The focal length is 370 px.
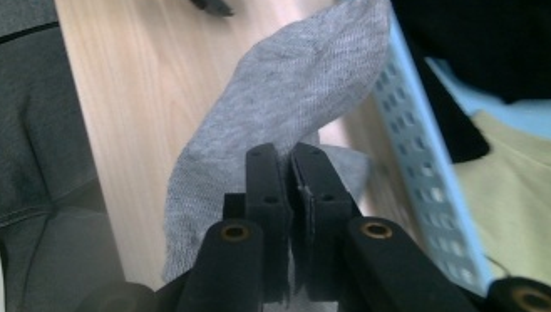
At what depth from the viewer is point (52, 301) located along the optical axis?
1.107ft

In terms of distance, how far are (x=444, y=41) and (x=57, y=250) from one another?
0.395m

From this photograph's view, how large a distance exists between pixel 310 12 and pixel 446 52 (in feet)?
0.331

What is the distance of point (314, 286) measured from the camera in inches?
3.15

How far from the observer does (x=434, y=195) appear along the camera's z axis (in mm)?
211

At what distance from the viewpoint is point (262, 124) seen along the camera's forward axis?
110 millimetres

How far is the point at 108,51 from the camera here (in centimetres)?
27.9

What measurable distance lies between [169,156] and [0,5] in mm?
1142

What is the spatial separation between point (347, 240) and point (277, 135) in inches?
1.82

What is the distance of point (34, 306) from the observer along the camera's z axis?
0.333 metres

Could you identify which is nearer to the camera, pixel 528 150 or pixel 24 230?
pixel 528 150

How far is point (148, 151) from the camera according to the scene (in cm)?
26.8

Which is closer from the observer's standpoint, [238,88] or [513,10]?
[238,88]

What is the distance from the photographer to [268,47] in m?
0.114

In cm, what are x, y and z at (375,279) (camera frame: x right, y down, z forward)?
(1.6, 2.0, 6.0)

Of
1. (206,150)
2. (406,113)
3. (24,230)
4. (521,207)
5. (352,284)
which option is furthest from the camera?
(24,230)

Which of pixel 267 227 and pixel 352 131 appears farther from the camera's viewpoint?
pixel 352 131

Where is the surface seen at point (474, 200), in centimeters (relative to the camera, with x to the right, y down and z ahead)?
(12.9, 2.9, 24.6)

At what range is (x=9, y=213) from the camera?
346 mm

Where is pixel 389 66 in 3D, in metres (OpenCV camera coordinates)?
(0.064, -0.051, 0.210)

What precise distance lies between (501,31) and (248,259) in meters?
0.271

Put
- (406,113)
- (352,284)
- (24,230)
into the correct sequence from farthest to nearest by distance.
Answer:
(24,230)
(406,113)
(352,284)
